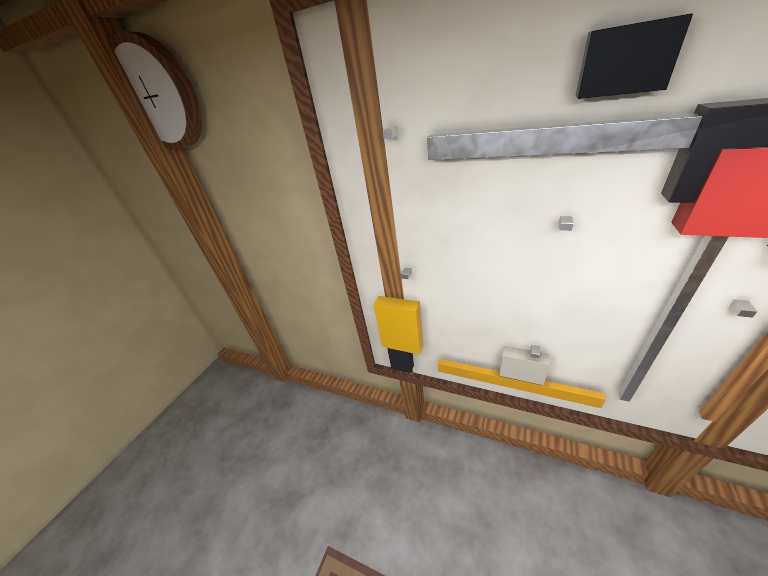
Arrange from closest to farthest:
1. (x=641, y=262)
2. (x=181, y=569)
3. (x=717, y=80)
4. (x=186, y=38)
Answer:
(x=717, y=80), (x=641, y=262), (x=186, y=38), (x=181, y=569)

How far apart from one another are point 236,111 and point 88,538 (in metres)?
3.090

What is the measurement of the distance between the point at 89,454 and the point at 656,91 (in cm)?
404.0

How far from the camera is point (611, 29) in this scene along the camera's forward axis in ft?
2.456

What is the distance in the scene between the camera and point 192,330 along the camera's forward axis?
3.121 meters

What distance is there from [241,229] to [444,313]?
1.528 m

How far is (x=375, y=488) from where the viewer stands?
2.132 metres

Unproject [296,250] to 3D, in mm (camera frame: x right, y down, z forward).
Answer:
(-596, -255, 2020)

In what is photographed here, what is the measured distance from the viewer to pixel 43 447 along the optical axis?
2.173 m

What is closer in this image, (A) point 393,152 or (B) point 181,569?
(A) point 393,152

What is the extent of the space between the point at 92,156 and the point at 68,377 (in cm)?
168.3

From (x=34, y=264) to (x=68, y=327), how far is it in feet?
1.632

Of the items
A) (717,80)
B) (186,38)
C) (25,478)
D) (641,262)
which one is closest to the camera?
(717,80)

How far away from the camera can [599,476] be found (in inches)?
78.94

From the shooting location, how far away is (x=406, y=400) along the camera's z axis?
90.41 inches

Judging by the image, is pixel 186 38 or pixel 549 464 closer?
pixel 186 38

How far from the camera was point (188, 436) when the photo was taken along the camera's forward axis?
2672 mm

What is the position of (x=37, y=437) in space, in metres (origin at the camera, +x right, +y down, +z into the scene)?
(-2.497, 1.077, 2.138)

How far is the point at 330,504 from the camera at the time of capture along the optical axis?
6.857ft

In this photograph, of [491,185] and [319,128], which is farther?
[319,128]

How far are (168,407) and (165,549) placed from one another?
4.264 ft

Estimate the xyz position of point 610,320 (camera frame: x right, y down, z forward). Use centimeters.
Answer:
(98.2, 14.1, 128.6)

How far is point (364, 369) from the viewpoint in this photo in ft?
8.510
